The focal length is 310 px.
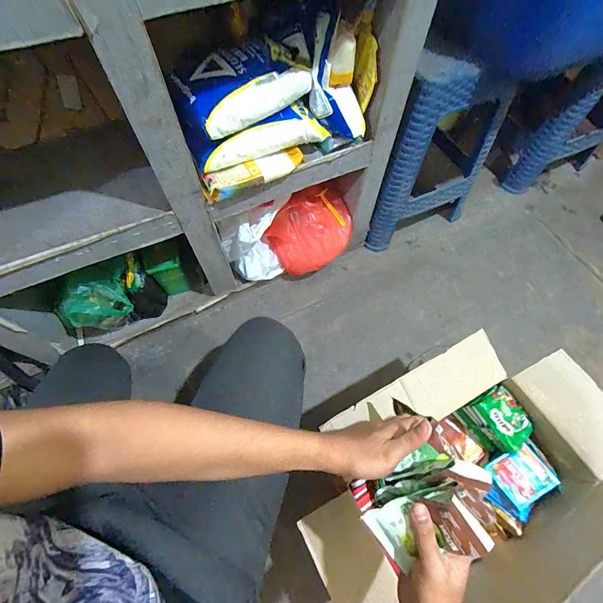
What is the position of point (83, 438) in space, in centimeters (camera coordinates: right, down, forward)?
(-20.0, 12.5, 28.5)

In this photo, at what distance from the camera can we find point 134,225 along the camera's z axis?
0.55 metres

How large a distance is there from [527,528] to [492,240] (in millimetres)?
804

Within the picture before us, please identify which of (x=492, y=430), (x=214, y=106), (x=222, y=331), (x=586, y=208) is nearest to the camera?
(x=214, y=106)

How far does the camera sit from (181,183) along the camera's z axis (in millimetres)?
529

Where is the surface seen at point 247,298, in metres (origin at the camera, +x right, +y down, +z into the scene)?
(-0.157, -0.009, 0.913)

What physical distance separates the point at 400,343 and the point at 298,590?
1.921 ft

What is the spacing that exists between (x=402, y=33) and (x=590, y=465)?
2.507 ft

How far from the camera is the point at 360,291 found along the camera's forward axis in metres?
0.92

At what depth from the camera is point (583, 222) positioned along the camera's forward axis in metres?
1.02

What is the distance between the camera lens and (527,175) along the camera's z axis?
1.04 m

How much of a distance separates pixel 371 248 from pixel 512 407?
559 millimetres

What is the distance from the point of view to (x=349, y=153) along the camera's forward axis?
63.8cm

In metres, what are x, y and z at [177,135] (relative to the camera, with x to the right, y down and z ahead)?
(-0.181, -0.243, 0.457)

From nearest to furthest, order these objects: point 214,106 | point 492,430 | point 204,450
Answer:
point 204,450, point 214,106, point 492,430

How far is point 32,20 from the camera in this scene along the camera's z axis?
0.34 m

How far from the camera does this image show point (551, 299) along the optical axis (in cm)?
90.6

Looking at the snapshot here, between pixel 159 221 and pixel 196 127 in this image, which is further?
pixel 159 221

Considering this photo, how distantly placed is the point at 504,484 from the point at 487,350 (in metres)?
0.23

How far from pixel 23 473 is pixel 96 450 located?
0.05m

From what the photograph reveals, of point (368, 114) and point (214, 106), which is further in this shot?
point (368, 114)

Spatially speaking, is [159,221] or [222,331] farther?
[222,331]

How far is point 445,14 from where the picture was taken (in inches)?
19.86
